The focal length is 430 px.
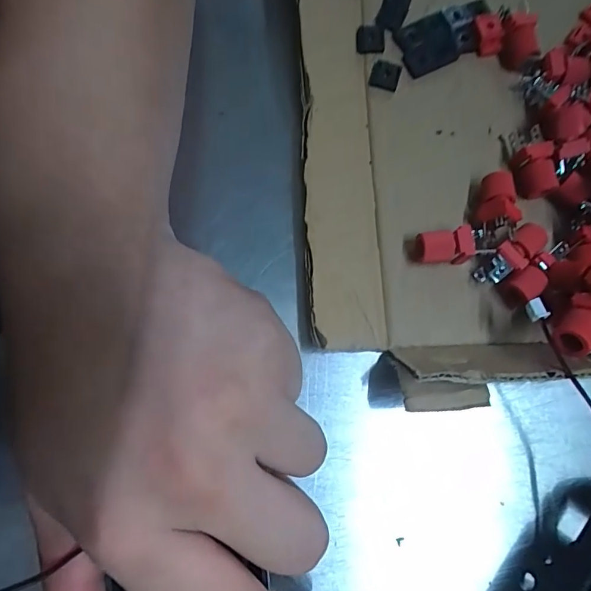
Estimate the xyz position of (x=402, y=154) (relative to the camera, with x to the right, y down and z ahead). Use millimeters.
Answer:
(52, -69, 212)

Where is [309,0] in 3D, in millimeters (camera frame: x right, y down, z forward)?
(7, -152, 222)

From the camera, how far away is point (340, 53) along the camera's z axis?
0.217 m

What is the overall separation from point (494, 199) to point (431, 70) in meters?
0.078

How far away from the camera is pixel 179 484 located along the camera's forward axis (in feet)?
0.344

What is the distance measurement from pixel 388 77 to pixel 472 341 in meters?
0.137

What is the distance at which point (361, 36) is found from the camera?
8.63 inches

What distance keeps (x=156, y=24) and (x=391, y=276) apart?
0.438ft

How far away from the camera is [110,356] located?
117 millimetres

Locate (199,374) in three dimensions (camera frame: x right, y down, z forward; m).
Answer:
(-0.026, 0.021, 0.114)

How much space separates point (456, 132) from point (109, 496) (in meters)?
0.213

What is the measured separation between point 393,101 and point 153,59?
0.124 meters

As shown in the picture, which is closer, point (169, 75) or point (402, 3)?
point (169, 75)

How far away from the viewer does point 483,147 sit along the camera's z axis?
0.214 metres

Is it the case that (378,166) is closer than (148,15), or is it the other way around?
(148,15)

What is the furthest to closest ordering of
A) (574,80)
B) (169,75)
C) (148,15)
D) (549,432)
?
(574,80)
(549,432)
(169,75)
(148,15)

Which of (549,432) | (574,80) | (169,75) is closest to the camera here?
(169,75)

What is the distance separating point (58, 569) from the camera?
126 mm

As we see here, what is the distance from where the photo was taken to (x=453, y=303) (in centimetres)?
19.6

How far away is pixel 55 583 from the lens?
126mm

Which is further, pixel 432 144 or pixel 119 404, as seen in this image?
pixel 432 144

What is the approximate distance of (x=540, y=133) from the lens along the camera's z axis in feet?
0.679
